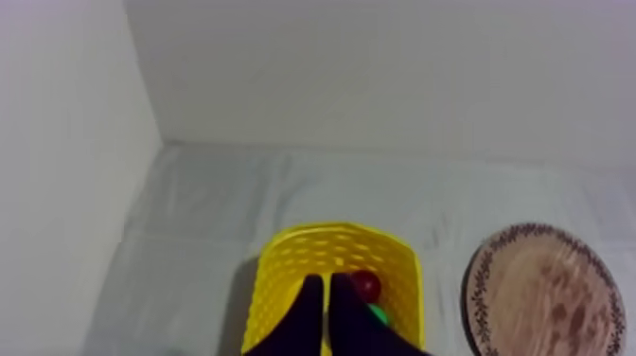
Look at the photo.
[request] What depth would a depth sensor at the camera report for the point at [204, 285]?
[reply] 49.3 centimeters from the camera.
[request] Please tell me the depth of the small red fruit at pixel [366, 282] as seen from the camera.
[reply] The camera is 45.6 centimeters from the small red fruit at pixel [366, 282].
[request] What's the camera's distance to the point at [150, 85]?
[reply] 56.6 centimeters from the camera.
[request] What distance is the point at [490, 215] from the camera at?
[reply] Roughly 58.0 centimeters.
